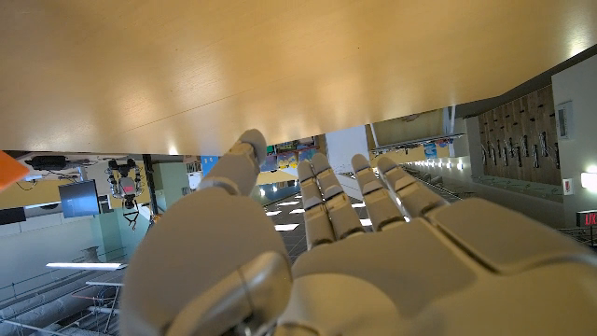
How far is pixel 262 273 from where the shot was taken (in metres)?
0.069

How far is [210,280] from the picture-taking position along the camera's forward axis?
6.8 cm

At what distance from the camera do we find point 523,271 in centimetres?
6.3

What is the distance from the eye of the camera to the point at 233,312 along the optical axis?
0.220ft
